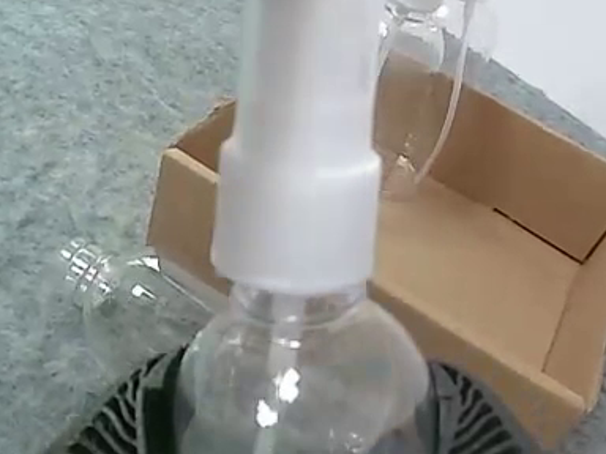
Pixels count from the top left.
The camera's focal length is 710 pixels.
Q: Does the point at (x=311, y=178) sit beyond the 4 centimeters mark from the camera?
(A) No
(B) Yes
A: (B) Yes
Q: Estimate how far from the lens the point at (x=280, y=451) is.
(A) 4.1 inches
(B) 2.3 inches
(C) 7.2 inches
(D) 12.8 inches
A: (A) 4.1 inches
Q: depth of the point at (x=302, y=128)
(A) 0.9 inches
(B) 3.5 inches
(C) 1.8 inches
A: (B) 3.5 inches
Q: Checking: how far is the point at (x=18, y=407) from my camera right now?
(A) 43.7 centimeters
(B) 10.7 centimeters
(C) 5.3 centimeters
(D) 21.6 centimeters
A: (D) 21.6 centimeters
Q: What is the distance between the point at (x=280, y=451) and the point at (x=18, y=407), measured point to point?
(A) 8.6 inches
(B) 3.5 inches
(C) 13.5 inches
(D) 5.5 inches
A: (D) 5.5 inches
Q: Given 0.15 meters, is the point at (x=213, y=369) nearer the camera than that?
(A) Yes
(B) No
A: (A) Yes
